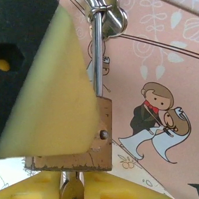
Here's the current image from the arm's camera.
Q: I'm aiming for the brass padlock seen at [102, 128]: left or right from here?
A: Right.
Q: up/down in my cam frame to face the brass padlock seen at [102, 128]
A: Up.
